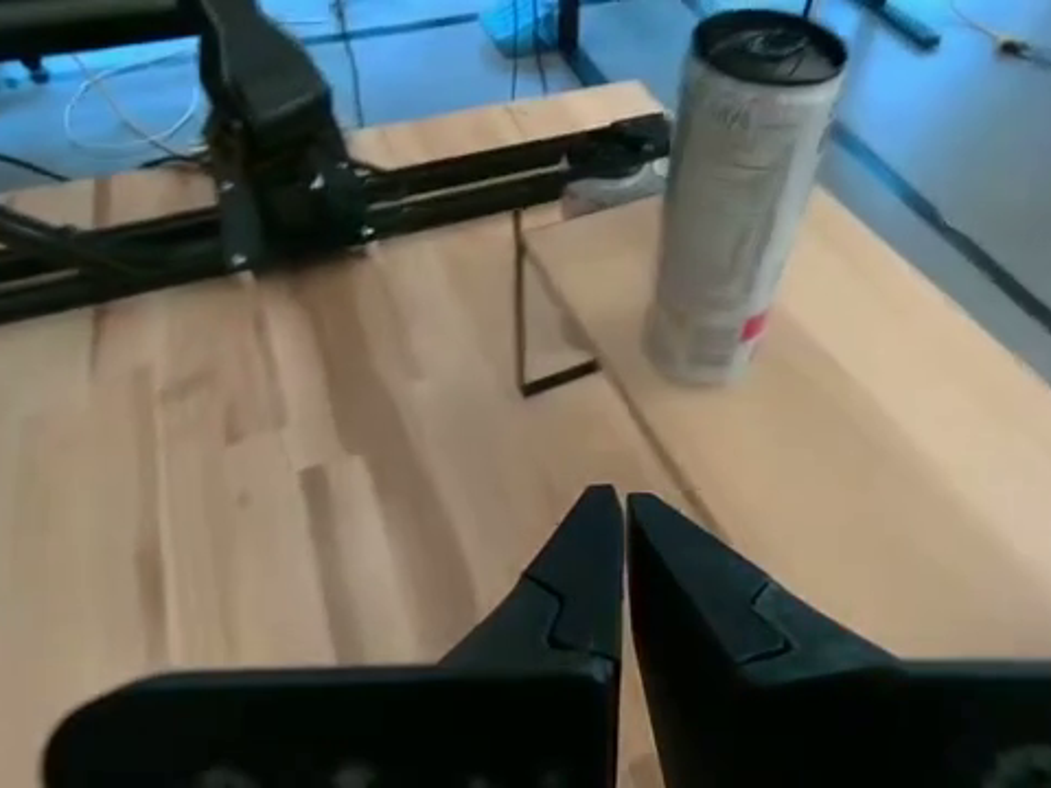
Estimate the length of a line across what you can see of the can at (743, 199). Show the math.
Actual size ≈ 5.3 cm
Opposite edges: (669, 180), (800, 215)
Size in pixels = √((800 - 669)² + (215 - 180)²) = 136 px
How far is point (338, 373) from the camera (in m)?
0.54
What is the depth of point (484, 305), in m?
0.59
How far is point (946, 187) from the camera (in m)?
2.16
